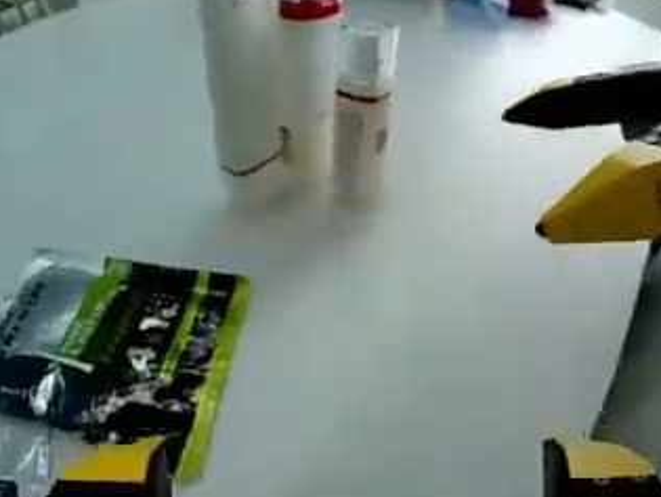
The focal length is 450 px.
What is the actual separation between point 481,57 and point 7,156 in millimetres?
590

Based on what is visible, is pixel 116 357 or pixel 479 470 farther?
pixel 116 357

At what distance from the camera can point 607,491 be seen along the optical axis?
72mm

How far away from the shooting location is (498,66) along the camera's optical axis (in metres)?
0.530

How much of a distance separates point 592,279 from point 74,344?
31.8 cm

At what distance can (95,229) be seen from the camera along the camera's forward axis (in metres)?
0.274

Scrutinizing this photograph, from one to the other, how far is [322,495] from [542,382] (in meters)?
0.126

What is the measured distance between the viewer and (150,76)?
461 millimetres

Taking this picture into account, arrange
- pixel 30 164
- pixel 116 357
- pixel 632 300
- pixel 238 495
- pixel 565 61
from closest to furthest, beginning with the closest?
pixel 238 495, pixel 116 357, pixel 632 300, pixel 30 164, pixel 565 61

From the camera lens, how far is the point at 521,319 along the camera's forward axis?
0.235m

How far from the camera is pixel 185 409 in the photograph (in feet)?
0.616

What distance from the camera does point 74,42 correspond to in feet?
1.951

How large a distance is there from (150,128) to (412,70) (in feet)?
0.988

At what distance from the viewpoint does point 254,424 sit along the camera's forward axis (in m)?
0.188

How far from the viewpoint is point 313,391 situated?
201mm

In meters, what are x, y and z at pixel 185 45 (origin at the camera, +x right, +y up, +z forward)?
(-0.200, 0.279, 0.541)

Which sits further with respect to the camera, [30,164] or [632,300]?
[30,164]

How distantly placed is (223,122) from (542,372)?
0.732 ft

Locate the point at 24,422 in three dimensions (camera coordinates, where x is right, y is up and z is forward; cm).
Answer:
(-15.4, -8.6, 17.1)

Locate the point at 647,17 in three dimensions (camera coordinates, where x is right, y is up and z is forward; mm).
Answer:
(1427, 1063, 1432)

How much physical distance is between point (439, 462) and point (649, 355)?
148mm

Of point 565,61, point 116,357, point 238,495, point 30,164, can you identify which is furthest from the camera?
point 565,61

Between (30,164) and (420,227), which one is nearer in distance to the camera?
(420,227)
